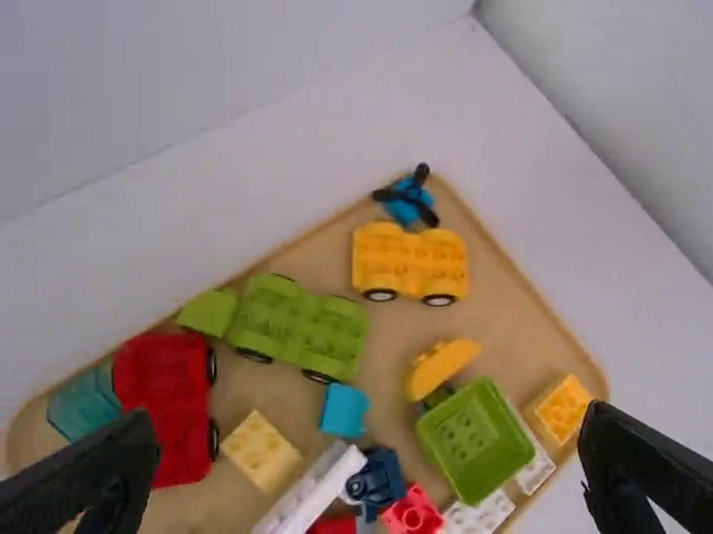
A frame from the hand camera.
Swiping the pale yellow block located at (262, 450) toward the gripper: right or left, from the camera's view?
right
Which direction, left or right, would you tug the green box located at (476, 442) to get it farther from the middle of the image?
right
